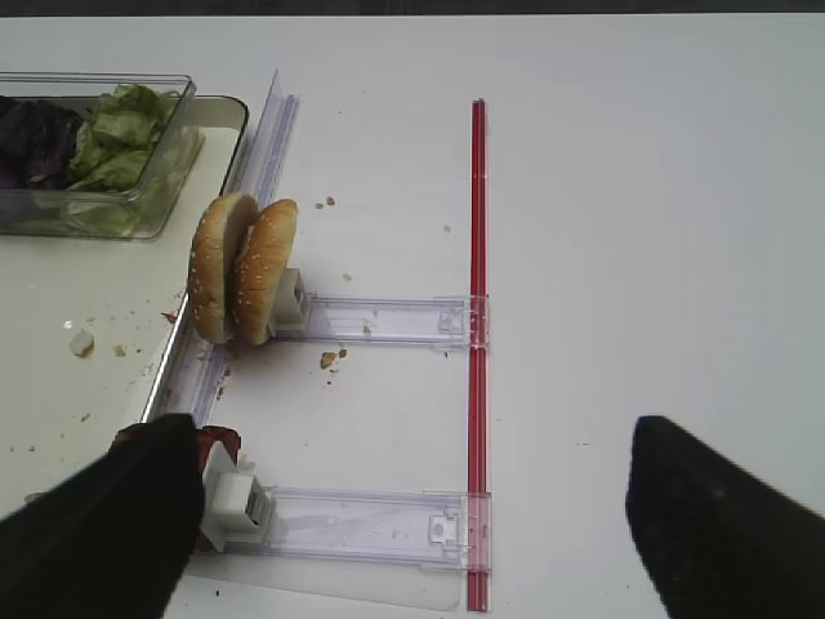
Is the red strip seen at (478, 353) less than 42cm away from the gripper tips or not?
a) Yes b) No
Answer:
a
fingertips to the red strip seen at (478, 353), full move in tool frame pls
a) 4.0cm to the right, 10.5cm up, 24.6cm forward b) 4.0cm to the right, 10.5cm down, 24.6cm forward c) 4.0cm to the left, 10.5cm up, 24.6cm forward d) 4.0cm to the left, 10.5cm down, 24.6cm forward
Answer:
b
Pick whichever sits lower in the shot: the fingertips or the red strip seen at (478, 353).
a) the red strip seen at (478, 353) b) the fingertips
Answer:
b
